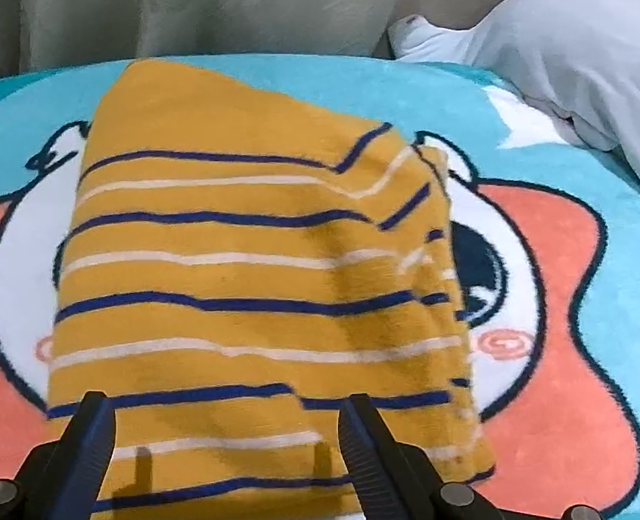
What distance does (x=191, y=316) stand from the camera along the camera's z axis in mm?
180

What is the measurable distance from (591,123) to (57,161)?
0.438 m

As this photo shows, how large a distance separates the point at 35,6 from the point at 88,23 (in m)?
0.056

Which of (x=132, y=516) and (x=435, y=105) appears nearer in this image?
(x=132, y=516)

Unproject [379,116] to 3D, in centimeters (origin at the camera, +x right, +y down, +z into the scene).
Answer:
(4.9, -11.1, 35.4)

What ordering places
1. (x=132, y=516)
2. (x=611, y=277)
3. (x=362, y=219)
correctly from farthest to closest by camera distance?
(x=611, y=277), (x=362, y=219), (x=132, y=516)

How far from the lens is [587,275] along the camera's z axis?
0.295 m

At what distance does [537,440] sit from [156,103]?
0.974ft

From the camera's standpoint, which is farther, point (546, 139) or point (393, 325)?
point (546, 139)

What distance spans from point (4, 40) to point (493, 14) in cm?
48.6

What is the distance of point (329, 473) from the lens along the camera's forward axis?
166 millimetres

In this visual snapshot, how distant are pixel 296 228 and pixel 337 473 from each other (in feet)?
0.346

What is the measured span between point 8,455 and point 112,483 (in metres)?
0.082

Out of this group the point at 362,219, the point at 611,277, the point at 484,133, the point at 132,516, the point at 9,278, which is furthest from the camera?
the point at 484,133

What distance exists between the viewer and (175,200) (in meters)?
0.206

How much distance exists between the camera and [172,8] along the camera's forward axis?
0.370 m

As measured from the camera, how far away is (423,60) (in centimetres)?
43.3

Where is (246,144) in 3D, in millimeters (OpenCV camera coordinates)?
(-37, -60, 234)

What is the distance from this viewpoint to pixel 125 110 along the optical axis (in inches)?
10.04

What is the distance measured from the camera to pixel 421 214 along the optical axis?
223mm

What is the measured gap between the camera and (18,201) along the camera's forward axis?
0.883 ft

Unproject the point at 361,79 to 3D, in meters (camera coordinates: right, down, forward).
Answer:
(0.039, -0.151, 0.374)

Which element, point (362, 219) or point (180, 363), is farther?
point (362, 219)
